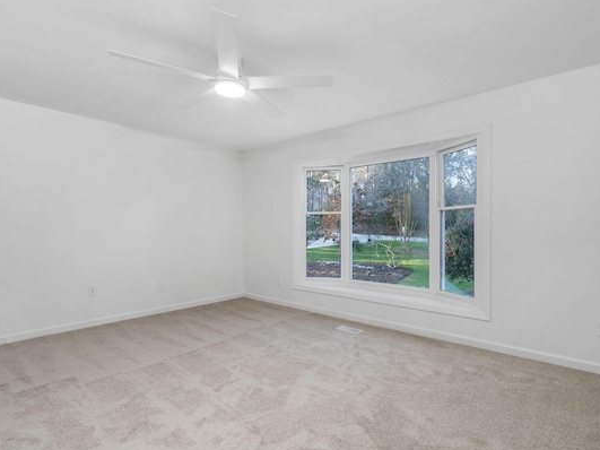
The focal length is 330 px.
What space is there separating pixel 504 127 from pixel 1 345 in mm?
5315

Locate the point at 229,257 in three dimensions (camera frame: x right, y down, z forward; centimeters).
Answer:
(-114, 53, 552)

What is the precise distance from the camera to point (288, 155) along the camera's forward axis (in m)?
5.00

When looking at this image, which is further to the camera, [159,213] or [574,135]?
[159,213]

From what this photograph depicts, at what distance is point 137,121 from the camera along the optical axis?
4125 millimetres

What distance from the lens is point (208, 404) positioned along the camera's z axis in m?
2.24

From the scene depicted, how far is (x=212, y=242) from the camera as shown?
5.31 m

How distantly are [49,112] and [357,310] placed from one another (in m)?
4.17

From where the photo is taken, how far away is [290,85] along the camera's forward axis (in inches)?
89.0

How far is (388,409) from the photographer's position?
2119 millimetres

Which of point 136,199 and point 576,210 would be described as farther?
point 136,199

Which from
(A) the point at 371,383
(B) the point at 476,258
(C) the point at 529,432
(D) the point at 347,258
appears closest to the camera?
(C) the point at 529,432

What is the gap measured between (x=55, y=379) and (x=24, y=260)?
1.61 metres

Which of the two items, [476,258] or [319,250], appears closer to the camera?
[476,258]

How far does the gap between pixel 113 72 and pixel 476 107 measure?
10.8ft

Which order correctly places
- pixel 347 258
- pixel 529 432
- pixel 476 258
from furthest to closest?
pixel 347 258, pixel 476 258, pixel 529 432

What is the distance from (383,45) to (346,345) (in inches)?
104

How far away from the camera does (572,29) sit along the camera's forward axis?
6.94 ft

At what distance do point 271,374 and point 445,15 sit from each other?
110 inches

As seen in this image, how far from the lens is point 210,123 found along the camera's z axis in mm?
4169

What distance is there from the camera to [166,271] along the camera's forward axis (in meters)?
4.78

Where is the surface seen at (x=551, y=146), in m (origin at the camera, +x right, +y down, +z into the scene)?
(2.16, -0.67, 2.76)

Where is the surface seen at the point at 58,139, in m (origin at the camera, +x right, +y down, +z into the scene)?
(-2.70, -0.95, 3.85)
